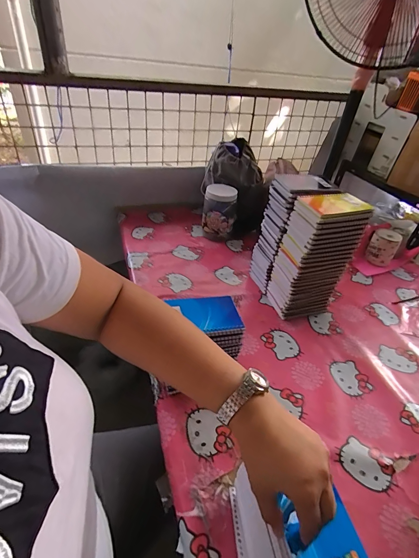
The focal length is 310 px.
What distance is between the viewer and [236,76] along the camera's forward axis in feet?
7.239

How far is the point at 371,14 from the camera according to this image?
0.660 meters

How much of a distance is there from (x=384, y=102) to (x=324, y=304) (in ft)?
2.830

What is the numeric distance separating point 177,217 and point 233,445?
0.796 meters

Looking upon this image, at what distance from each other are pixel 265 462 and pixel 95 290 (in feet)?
0.833

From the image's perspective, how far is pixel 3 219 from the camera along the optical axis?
0.258m

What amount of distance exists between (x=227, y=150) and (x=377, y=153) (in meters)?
0.616

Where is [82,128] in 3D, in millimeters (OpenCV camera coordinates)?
(-378, -451, 919)

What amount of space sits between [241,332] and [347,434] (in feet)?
0.868

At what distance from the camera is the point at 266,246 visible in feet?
2.547

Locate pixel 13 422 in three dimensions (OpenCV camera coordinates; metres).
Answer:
(-0.133, 0.097, 0.208)

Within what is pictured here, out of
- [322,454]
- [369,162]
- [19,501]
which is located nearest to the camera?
[19,501]

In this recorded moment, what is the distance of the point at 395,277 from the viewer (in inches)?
36.77

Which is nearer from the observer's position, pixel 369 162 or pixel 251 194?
pixel 251 194

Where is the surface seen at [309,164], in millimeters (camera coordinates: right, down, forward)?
(428, -493, 1321)

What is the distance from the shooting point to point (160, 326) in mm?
355

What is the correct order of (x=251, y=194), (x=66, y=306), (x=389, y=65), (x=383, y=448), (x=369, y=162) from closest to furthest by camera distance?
(x=66, y=306) < (x=383, y=448) < (x=389, y=65) < (x=251, y=194) < (x=369, y=162)

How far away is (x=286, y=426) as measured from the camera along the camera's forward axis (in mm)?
303

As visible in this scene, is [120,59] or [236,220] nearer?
[236,220]

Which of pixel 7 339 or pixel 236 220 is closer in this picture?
pixel 7 339

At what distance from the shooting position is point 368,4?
623 millimetres

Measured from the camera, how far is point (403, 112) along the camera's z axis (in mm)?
1010

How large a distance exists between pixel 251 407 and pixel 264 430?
0.023m
